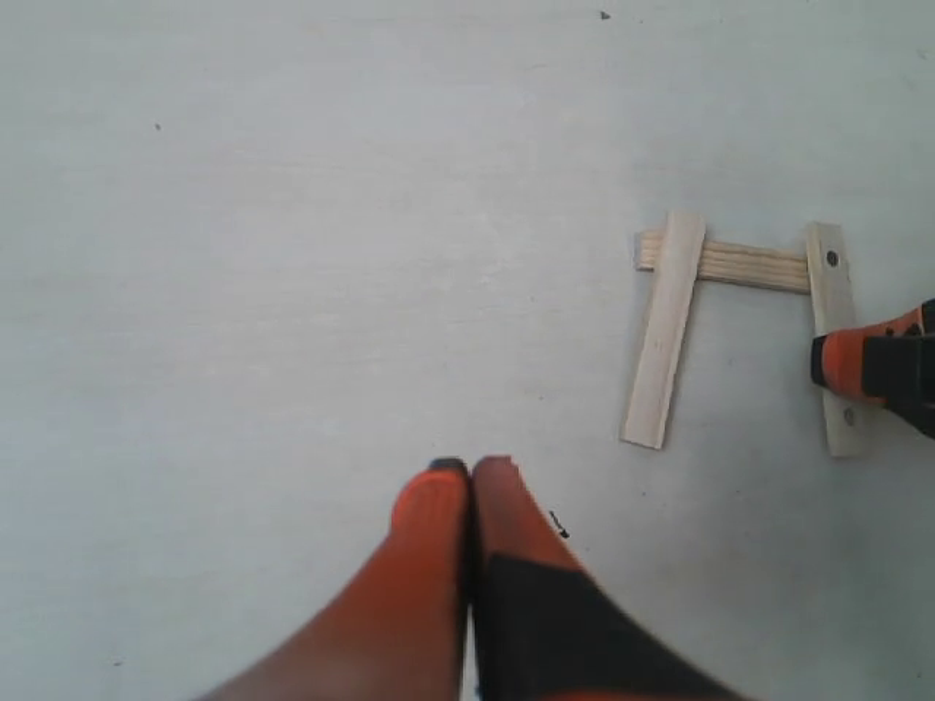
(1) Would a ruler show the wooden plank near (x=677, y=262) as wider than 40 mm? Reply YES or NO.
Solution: NO
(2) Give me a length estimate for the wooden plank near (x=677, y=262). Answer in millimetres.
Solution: approximately 121 mm
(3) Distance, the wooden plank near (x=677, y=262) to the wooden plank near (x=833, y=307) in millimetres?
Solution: approximately 93 mm
